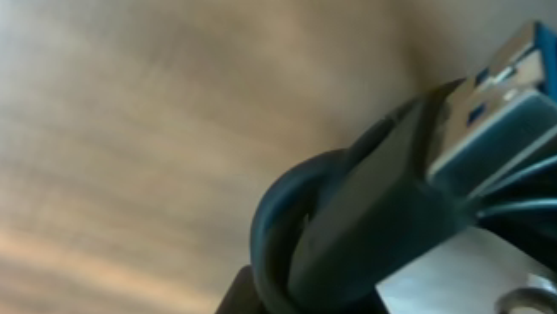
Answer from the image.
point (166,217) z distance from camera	14 centimetres
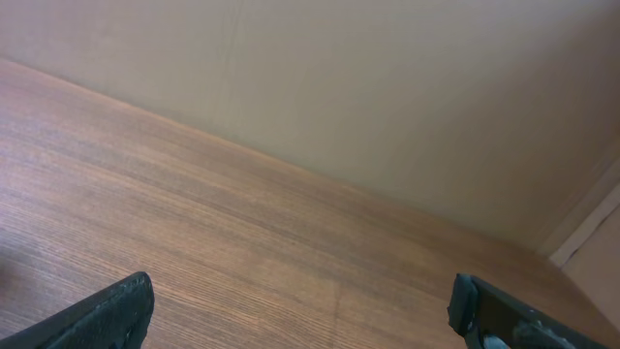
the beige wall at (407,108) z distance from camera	58 centimetres
